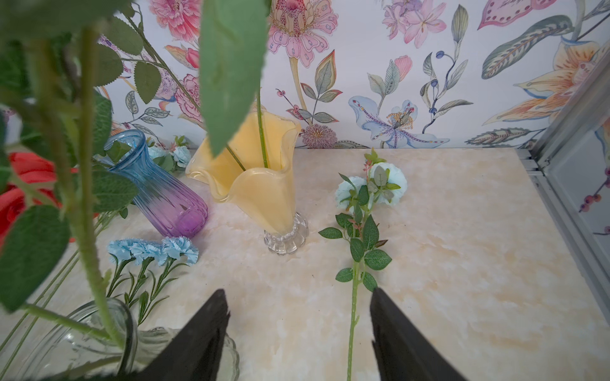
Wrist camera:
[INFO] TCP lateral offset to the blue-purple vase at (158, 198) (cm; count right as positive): -27
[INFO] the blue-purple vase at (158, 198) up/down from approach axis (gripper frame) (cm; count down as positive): 12
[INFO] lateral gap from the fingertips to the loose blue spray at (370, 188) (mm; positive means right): 134
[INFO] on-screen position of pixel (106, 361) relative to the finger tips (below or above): below
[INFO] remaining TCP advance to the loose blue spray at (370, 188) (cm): 30
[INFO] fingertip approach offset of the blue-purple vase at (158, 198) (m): 0.28
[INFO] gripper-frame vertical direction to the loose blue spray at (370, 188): down
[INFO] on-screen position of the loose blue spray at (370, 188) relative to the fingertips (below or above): above
